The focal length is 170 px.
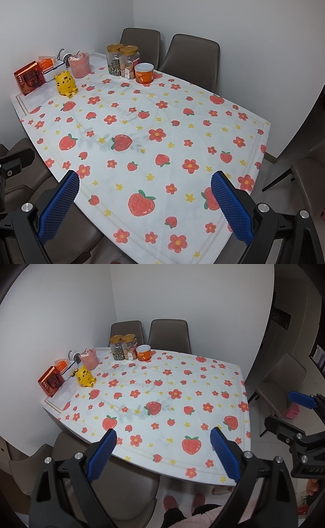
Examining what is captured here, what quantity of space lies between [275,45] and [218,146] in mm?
862

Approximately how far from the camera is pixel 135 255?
0.352 metres

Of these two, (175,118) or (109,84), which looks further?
(109,84)

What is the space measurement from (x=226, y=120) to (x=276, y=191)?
1.089 meters

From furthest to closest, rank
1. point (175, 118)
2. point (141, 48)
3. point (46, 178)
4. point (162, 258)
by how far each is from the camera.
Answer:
1. point (141, 48)
2. point (46, 178)
3. point (175, 118)
4. point (162, 258)

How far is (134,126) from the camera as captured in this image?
0.660 metres

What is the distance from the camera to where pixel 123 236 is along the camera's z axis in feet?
1.269

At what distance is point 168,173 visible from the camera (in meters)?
0.530

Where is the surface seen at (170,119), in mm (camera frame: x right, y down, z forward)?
(34, -52, 695)

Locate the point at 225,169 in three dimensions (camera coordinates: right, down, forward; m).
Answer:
(0.218, 0.128, 0.546)

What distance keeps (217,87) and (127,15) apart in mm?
1034

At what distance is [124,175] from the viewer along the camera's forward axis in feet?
1.691

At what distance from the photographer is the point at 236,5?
31.44 inches

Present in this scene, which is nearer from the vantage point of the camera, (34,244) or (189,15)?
(34,244)

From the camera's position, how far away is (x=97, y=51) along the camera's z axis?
123.7cm

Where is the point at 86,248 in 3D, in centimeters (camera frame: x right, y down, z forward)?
(-32.3, 53.0, 56.8)

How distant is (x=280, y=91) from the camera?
1.008 meters

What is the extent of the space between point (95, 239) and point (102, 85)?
2.571ft

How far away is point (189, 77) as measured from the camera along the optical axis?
125.2 cm

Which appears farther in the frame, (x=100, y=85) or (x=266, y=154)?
(x=266, y=154)

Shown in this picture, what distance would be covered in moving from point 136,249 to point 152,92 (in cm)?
68.2

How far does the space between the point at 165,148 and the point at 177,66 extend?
34.71 inches

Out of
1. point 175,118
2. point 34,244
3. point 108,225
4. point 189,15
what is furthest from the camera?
point 189,15
